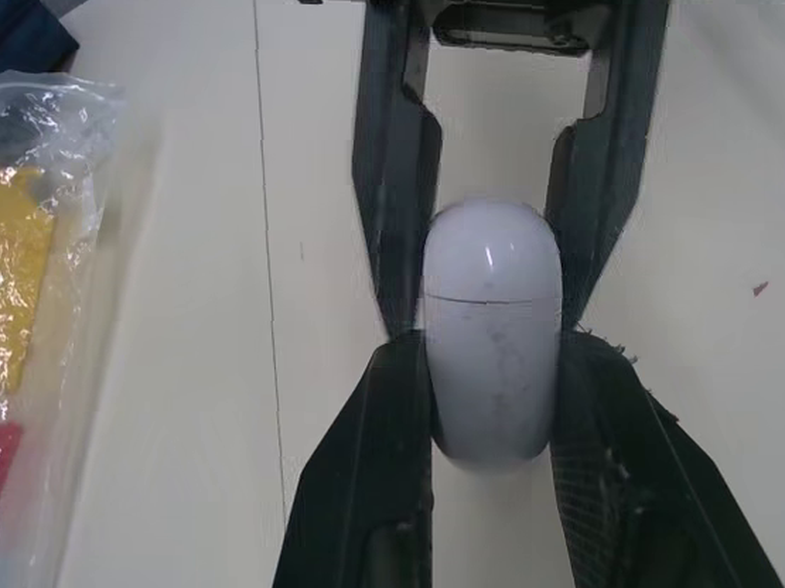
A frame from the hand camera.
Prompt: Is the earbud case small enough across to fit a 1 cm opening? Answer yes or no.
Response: no

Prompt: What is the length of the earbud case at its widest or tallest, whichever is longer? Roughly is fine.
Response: Around 4 cm, longest side.

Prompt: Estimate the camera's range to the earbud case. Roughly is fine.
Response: 8 cm, roughly.

